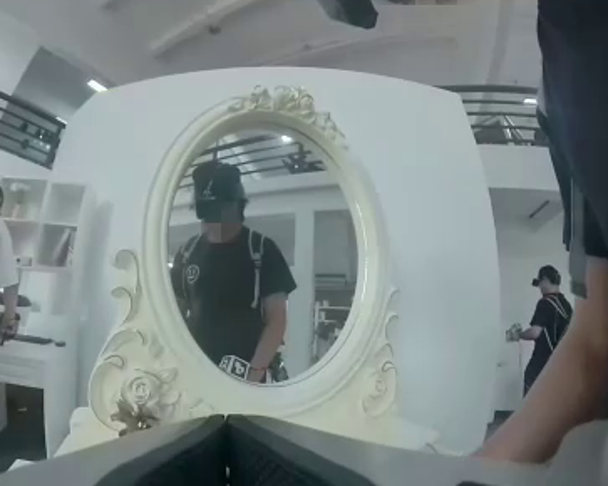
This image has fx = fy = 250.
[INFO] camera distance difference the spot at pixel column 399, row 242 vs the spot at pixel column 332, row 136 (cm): 26.6
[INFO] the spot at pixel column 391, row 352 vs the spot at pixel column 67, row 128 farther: spot at pixel column 67, row 128
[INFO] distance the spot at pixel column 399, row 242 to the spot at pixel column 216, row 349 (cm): 71.5
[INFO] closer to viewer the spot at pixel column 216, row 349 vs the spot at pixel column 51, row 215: spot at pixel column 216, row 349
